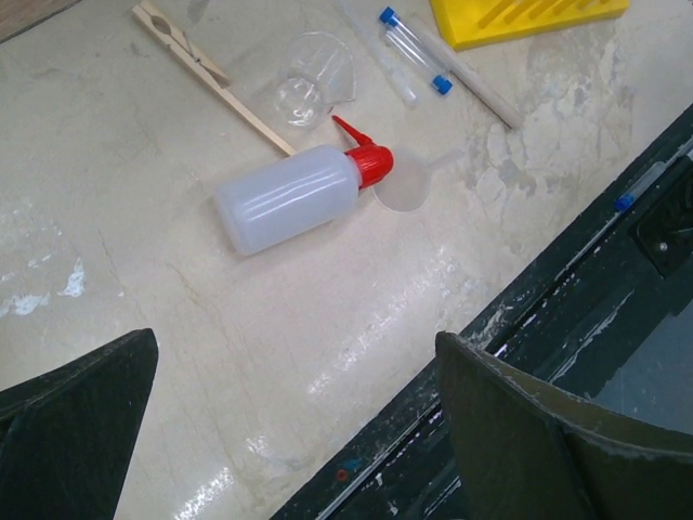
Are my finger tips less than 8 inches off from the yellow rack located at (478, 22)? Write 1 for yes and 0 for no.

0

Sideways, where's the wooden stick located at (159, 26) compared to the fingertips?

4.7 inches left

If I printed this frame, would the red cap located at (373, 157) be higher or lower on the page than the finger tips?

higher

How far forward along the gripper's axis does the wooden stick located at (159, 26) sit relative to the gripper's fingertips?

12.0 inches

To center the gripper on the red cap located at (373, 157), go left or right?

right

